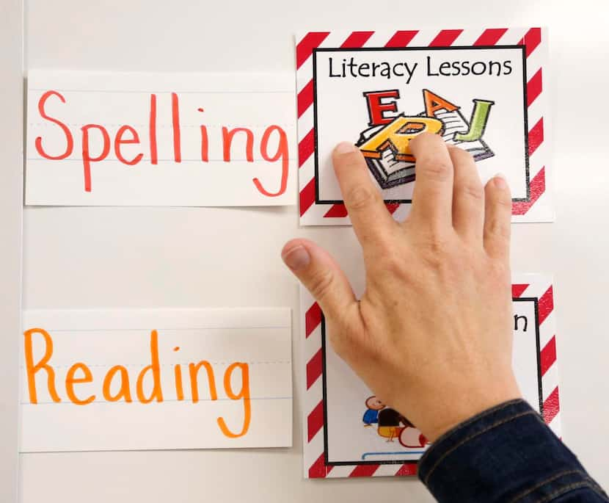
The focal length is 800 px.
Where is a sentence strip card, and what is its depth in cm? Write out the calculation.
Position in the image: (155, 379)
Edges: (23, 381), (291, 374)
Span in pixels = √((291 - 23)² + (381 - 374)²) = 268 px
Real span ≈ 14.9 cm
Distance = focal length · real span / span in pixels = 800 · 14.9 / 268 = 44.5 cm
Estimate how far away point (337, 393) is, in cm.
44.8
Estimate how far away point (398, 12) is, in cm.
46.1
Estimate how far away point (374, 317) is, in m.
0.40
